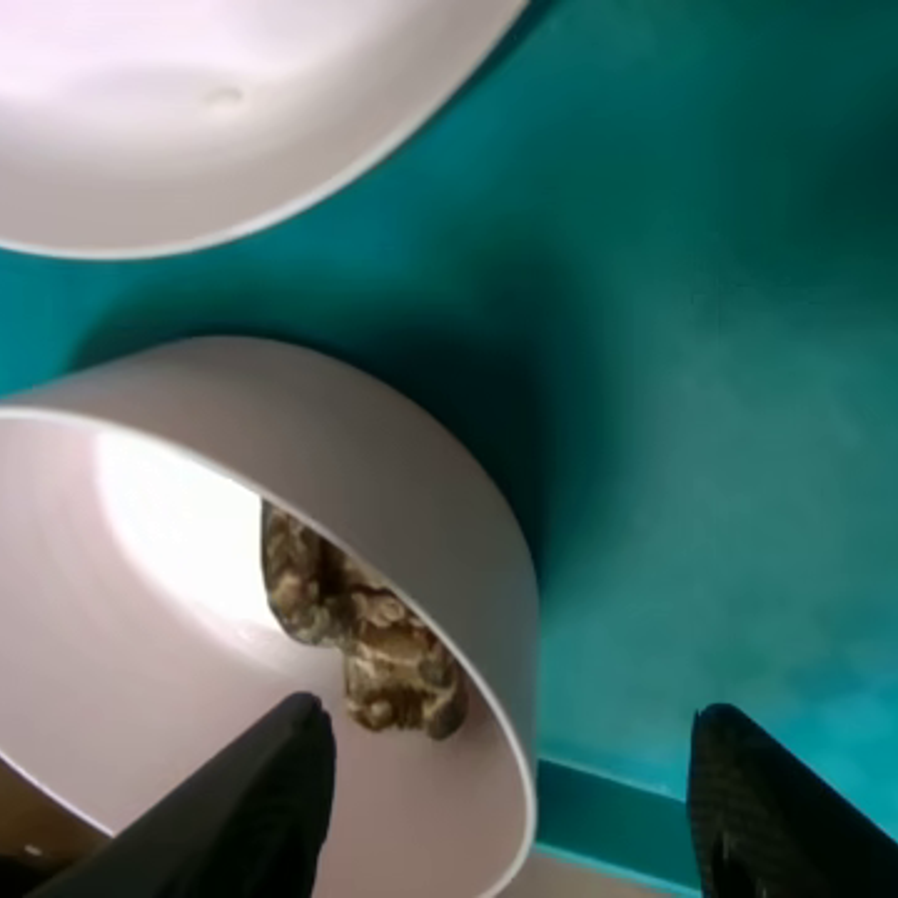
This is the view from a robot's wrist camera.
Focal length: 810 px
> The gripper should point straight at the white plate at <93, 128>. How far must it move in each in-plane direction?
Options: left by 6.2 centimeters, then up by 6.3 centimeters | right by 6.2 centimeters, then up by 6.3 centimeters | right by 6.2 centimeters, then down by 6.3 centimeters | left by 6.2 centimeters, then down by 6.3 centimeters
left by 6.2 centimeters, then up by 6.3 centimeters
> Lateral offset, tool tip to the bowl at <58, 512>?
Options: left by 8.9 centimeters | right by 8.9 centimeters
left by 8.9 centimeters
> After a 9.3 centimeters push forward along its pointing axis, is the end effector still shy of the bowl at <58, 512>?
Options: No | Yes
No
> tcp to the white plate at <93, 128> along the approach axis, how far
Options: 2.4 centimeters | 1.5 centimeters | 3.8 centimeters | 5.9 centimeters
5.9 centimeters
